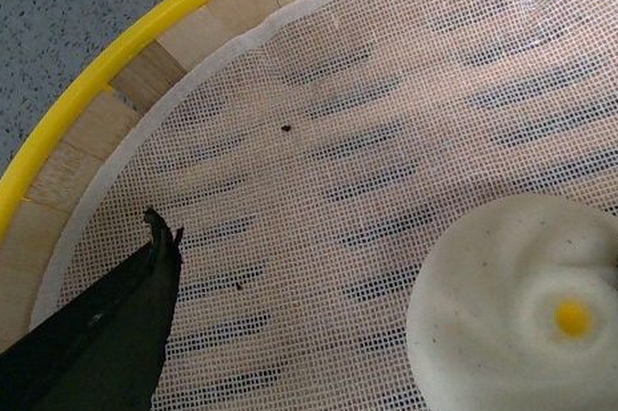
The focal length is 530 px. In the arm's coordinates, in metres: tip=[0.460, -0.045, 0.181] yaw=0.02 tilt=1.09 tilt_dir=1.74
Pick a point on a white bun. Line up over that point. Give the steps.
White bun: at (526, 347)
Where the gripper would land: (418, 301)
Gap right in the picture ≈ 0.023 m
Gap up in the picture ≈ -0.017 m
Picture right, in the arm's axes = (cos(yaw), sin(yaw)) = (cos(0.02), sin(0.02)) = (1.000, 0.020)
Picture up, in the arm's axes = (-sin(yaw), cos(yaw)) = (-0.020, 1.000)
Move = gap right × picture right + gap up × picture up = 0.023 × (1.000, 0.020) + (-0.017) × (-0.020, 1.000) = (0.023, -0.017) m
Goal = tip + move = (0.460, -0.045) + (0.023, -0.017) = (0.483, -0.062) m
Length of the move = √(0.023² + (-0.017)²) = 0.029 m
Lined up already (within 0.02 m)? 0.029 ≥ 0.02, so no
